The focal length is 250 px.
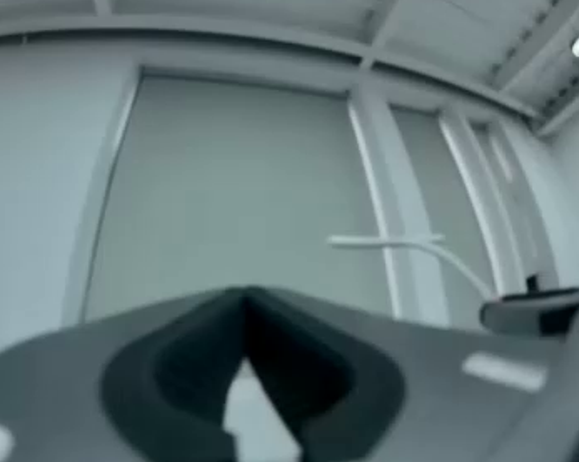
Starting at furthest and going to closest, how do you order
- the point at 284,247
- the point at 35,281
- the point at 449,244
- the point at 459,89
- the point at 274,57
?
the point at 459,89 → the point at 449,244 → the point at 274,57 → the point at 284,247 → the point at 35,281

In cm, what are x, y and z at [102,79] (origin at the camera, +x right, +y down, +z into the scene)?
(-104.9, -81.8, 99.0)

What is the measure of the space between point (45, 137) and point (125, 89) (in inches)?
20.99

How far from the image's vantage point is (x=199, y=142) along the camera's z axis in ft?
4.16

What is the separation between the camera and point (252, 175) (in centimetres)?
132.1

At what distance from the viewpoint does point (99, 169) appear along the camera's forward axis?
944mm

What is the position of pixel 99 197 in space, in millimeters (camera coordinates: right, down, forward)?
(-900, -118, 989)

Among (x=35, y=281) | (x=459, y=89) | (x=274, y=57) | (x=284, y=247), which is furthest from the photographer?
(x=459, y=89)

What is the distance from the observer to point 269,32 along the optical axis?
128.4 centimetres

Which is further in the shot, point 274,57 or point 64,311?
point 274,57

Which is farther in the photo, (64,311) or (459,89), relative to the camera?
(459,89)

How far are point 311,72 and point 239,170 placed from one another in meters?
0.93

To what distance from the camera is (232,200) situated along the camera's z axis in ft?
4.08

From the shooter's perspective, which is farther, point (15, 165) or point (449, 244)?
point (449, 244)

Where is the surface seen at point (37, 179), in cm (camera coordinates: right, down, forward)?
(-112.2, -16.4, 77.8)

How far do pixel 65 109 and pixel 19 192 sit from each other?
51.2 cm

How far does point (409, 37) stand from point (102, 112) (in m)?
2.28

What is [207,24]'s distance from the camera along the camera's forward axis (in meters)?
1.14

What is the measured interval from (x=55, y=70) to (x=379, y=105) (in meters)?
2.19

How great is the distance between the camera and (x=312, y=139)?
1533 mm

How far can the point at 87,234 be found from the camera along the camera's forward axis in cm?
91.6

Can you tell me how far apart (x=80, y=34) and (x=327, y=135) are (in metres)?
1.91

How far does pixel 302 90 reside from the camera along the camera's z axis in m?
1.64
